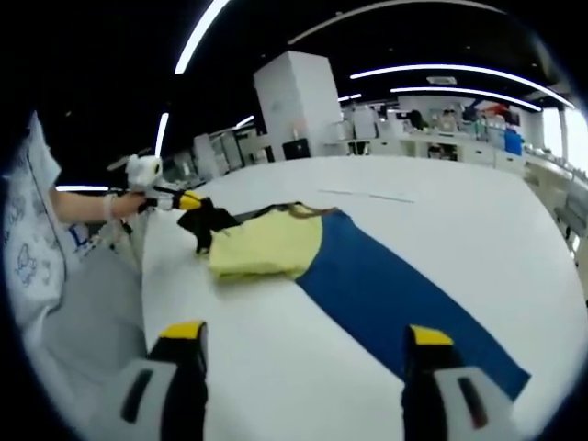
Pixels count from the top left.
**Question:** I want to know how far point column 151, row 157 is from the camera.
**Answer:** 29.2 cm

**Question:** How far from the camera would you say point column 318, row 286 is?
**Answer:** 24.3 cm

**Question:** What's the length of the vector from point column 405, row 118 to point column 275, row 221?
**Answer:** 579.6 cm

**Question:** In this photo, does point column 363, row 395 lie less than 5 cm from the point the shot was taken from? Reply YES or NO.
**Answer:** NO

